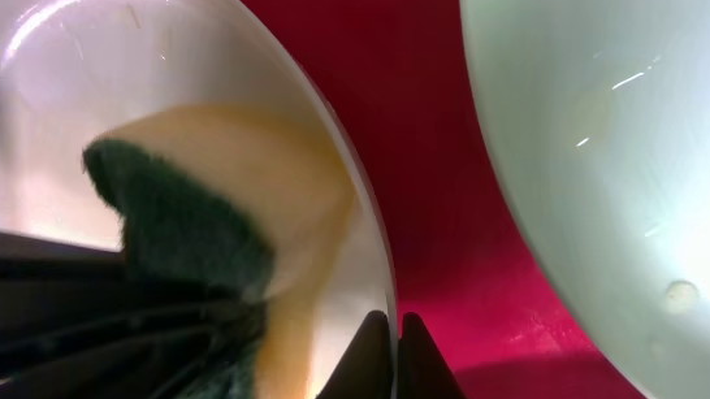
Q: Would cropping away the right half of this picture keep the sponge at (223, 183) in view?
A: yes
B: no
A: A
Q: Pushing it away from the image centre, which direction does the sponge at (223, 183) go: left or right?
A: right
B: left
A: B
